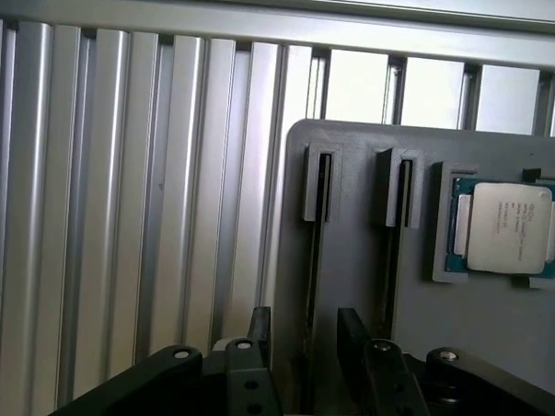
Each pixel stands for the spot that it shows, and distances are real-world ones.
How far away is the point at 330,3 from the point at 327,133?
6.8 centimetres

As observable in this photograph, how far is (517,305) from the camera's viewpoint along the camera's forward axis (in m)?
0.18

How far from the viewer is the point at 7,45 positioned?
7.33 inches

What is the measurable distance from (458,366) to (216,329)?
4.96 inches

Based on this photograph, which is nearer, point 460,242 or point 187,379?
point 187,379

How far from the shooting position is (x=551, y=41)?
0.615 feet

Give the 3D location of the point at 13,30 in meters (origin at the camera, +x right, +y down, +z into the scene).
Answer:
(-0.136, -0.092, 0.186)

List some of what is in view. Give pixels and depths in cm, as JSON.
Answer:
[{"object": "ram", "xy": [311, 266], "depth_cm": 18.1}, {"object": "grey holder", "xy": [498, 340], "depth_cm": 18.1}]

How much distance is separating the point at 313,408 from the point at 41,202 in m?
0.18

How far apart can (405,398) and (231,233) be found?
0.13 meters

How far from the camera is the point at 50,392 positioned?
7.42 inches

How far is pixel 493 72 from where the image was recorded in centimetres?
18.7

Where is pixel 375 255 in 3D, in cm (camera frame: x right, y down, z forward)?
(4.9, 2.4, 18.0)

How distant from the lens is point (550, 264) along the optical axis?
0.564ft

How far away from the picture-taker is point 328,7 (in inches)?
7.42

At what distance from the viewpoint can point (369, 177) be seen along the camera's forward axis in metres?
0.18

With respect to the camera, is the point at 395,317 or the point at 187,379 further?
the point at 395,317
